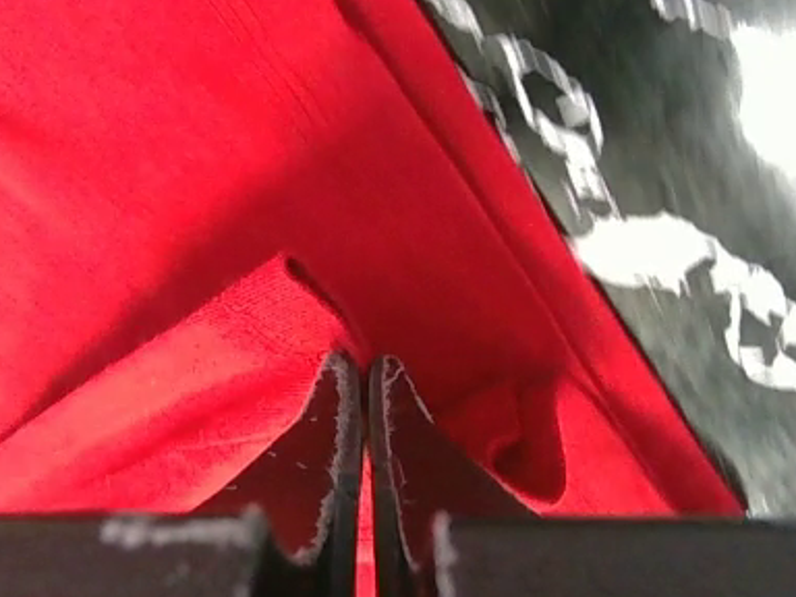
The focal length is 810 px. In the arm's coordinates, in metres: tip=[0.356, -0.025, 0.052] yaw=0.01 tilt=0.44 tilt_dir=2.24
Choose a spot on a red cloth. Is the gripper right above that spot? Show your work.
Red cloth: pixel (65, 52)
Where the gripper would land: (416, 267)
Error right in the image ≈ -0.079 m
Error up in the image ≈ 0.044 m
Image right, in the arm's axes = (cos(yaw), sin(yaw)) = (cos(0.01), sin(0.01)) = (1.000, 0.010)
Image up, in the arm's axes = (-sin(yaw), cos(yaw)) = (-0.010, 1.000)
Move = error right × image right + error up × image up = -0.079 × (1.000, 0.010) + 0.044 × (-0.010, 1.000) = (-0.079, 0.043) m
Target = tip + move = (0.356, -0.025) + (-0.079, 0.043) = (0.277, 0.018) m
Distance to move = √((-0.079)² + 0.043²) = 0.090 m
Lined up (within 0.02 m)? 0.090 ≥ 0.02, so no
